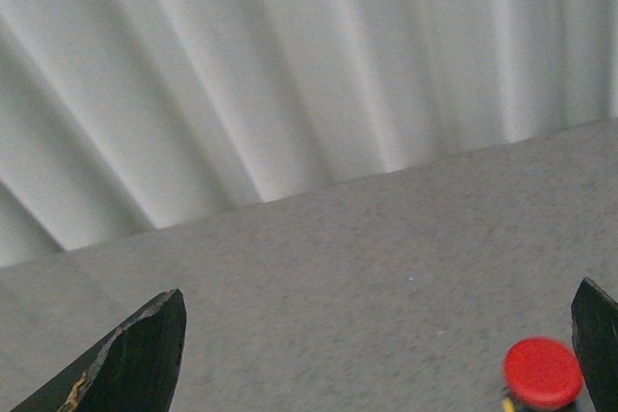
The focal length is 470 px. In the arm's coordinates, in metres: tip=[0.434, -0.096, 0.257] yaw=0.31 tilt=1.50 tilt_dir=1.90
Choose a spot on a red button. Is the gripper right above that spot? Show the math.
Red button: pixel (544, 373)
Going straight down, the gripper lands: below the image
Error right in the image ≈ 0.063 m
Error up in the image ≈ 0.079 m
Image right, in the arm's axes = (cos(yaw), sin(yaw)) = (cos(0.31), sin(0.31)) = (0.952, 0.305)
Image up, in the arm's axes = (-sin(yaw), cos(yaw)) = (-0.305, 0.952)
Move = error right * image right + error up * image up = 0.063 * (0.952, 0.305) + 0.079 * (-0.305, 0.952) = (0.036, 0.094) m
New position = tip + move = (0.434, -0.096) + (0.036, 0.094) = (0.470, -0.002) m
Length of the move = sqrt(0.036^2 + 0.094^2) = 0.101 m
Lined up (within 0.02 m)? 0.101 >= 0.02, so no
